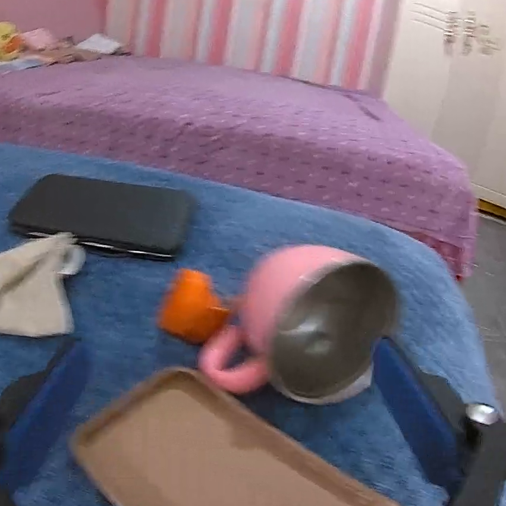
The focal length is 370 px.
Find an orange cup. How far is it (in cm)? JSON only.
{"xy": [189, 307], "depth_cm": 19.8}
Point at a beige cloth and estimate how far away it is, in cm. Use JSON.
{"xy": [20, 289], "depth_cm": 19.9}
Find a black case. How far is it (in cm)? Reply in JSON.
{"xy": [103, 214], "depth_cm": 28.5}
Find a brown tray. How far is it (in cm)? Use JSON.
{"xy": [240, 491], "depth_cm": 12.9}
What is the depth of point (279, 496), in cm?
12.8
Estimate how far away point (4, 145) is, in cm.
39.6
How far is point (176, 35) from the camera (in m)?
2.59
